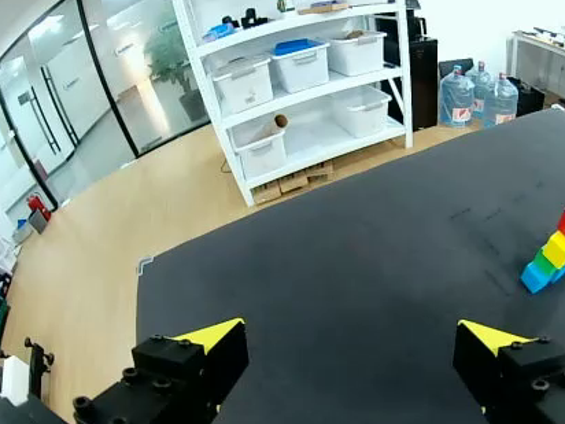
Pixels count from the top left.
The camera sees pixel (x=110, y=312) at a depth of 142 centimetres.
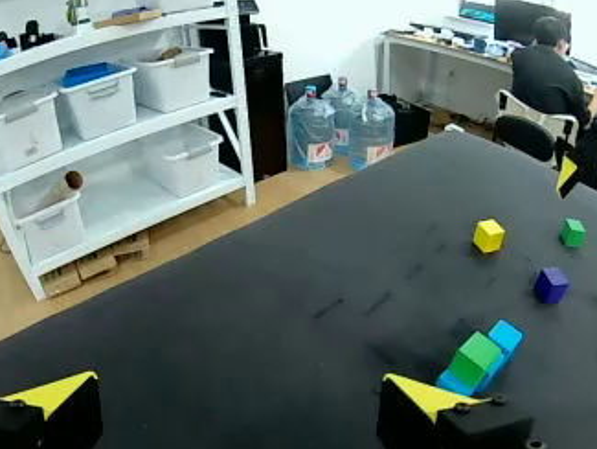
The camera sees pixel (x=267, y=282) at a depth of 44 centimetres.
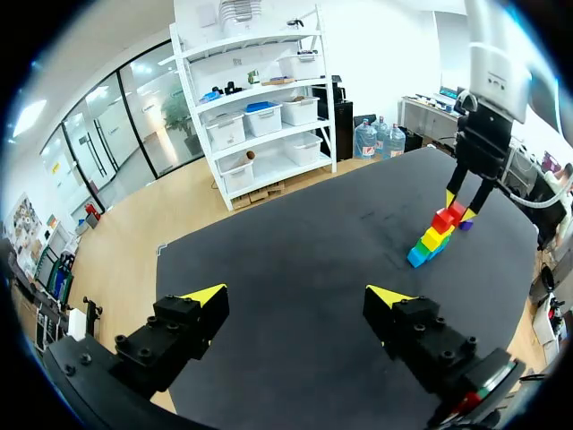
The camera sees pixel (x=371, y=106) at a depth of 206 centimetres.
